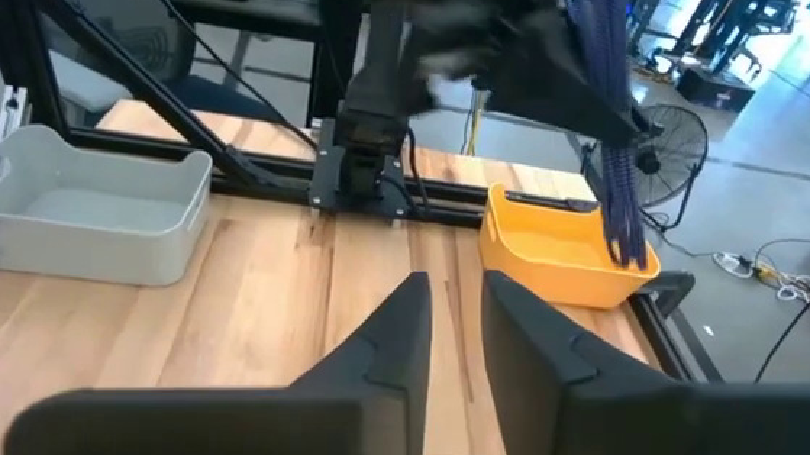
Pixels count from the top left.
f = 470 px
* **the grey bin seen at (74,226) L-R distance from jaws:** 29.9 cm to the left
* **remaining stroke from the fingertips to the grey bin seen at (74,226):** 26.9 cm
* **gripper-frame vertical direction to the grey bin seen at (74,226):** down
